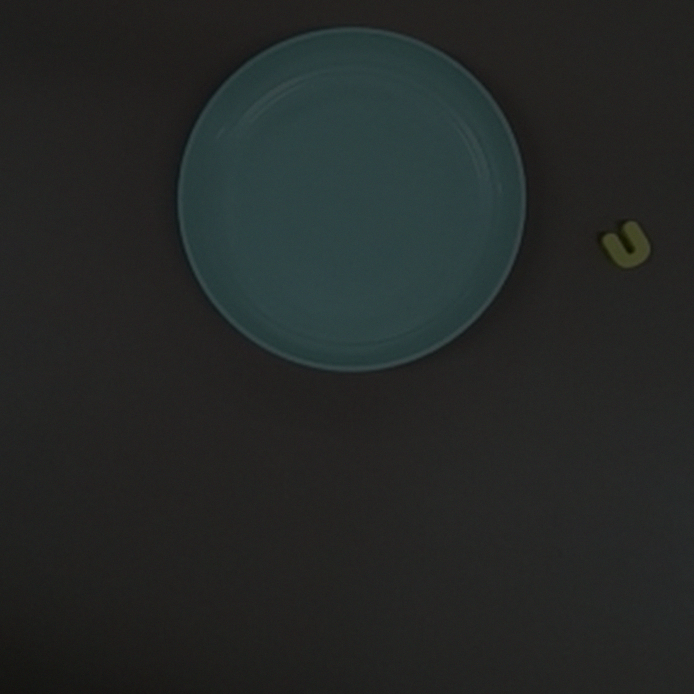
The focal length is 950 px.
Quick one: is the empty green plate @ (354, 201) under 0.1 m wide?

No

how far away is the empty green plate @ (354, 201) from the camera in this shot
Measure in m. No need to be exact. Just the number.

0.56

